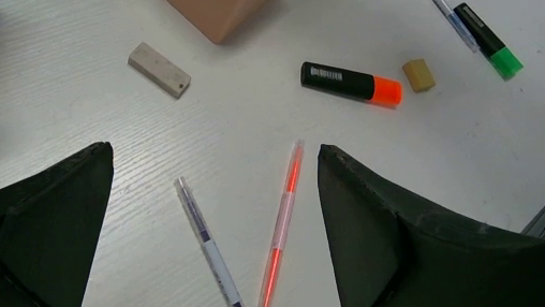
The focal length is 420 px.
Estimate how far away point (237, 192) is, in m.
0.348
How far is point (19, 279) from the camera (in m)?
0.085
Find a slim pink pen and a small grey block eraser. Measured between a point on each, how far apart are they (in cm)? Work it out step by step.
Slim pink pen: pixel (296, 158), depth ≈ 37.4 cm
Small grey block eraser: pixel (153, 64), depth ≈ 36.2 cm
Difference in the image plane ≈ 14.9 cm
Depth difference = 37.4 − 36.2 = 1.2 cm
Straight-line distance = √(difference in the image plane² + depth difference²) = √(14.9² + 1.2²) = 14.9 cm
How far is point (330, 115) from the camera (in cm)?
40.7
